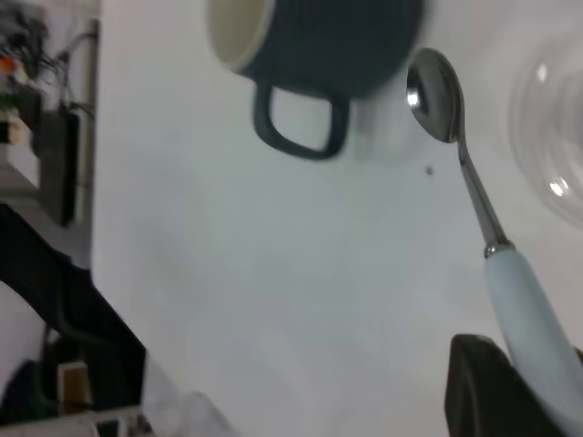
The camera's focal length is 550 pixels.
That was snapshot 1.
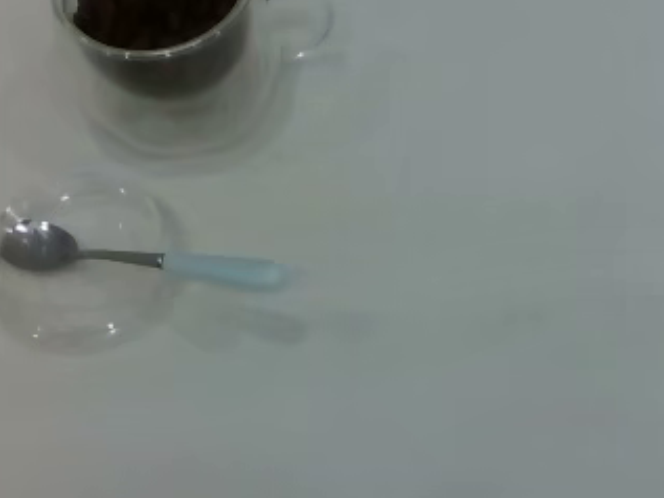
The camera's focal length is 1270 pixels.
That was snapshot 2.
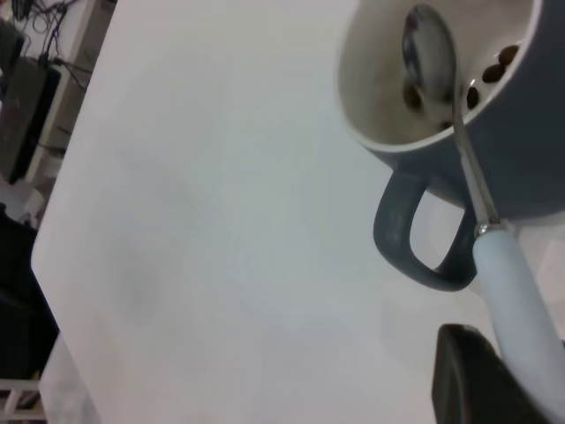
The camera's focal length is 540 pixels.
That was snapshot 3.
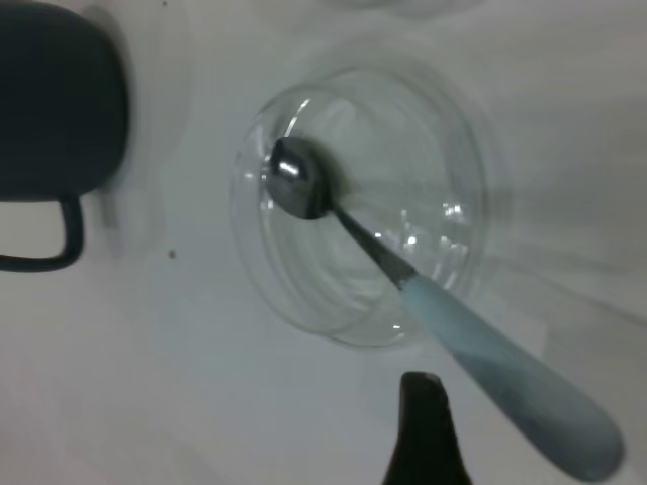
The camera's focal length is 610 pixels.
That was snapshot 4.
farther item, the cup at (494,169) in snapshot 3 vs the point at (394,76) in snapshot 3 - the point at (394,76) in snapshot 3
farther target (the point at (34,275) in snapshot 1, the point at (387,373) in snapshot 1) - the point at (34,275) in snapshot 1
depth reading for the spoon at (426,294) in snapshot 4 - 133 mm
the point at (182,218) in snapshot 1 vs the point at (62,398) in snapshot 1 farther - the point at (62,398) in snapshot 1
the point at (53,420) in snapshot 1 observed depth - 1525 mm
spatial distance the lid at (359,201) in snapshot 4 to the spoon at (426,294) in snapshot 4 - 66 mm
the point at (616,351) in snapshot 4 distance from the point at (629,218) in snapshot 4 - 31 mm
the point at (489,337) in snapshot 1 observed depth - 251 mm
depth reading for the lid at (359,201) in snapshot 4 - 193 mm
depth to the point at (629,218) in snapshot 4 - 138 mm
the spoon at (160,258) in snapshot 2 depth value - 580 mm
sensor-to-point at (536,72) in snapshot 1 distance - 228 mm
